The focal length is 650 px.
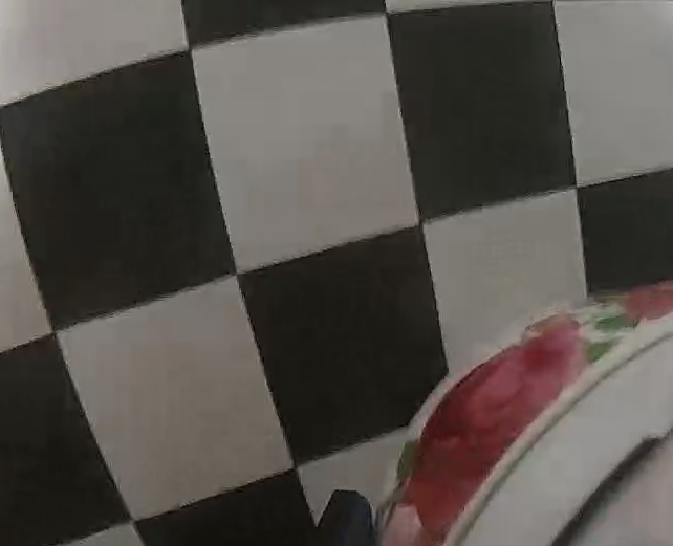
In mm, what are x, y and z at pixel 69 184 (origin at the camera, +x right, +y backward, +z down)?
(-49, -108, -16)

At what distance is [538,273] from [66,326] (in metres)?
0.098

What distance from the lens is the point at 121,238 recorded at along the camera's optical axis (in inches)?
4.44

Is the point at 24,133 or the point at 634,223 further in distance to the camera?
the point at 634,223

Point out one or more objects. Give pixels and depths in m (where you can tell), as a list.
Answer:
- black-and-white chequered worktop [274,42]: 0.112 m
- stacked bowls [588,514]

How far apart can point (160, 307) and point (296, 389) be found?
0.103 feet

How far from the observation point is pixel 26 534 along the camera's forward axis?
11.8cm

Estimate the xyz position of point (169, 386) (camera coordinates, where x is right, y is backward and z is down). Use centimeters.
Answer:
(-3.3, -12.1, 2.1)

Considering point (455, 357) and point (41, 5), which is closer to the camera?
point (41, 5)

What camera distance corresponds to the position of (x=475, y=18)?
119 mm

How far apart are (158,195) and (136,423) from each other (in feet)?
0.144

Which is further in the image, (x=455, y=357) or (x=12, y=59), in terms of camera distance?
(x=455, y=357)

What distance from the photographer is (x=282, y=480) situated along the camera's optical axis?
130 mm

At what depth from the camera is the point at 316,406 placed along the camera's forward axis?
12.8 centimetres

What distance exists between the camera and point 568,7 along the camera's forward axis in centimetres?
12.3

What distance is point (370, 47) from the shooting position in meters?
0.116

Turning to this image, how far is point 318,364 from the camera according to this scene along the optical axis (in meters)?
0.127

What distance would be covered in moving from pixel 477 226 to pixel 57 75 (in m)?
0.087
